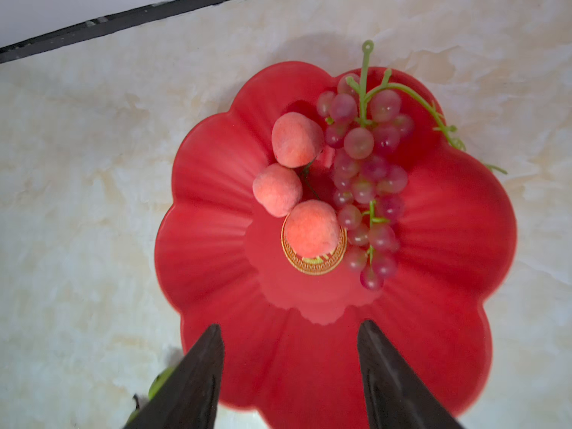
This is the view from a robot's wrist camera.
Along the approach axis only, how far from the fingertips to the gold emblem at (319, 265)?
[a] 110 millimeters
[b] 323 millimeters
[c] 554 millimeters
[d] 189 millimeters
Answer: [a]
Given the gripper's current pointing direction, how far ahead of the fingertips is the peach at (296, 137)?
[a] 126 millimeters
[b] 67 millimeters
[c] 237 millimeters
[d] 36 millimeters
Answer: [a]
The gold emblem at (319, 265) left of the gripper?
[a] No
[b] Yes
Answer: [a]
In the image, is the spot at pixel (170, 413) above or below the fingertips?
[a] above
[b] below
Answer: [b]
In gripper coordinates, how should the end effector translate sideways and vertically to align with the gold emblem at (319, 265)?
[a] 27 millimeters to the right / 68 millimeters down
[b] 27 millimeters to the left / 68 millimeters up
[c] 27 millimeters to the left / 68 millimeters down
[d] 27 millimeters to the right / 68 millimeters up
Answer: [a]
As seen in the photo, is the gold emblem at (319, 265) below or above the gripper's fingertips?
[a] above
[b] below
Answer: [a]
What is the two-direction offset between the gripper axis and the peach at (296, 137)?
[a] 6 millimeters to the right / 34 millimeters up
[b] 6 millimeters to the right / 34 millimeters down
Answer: [a]
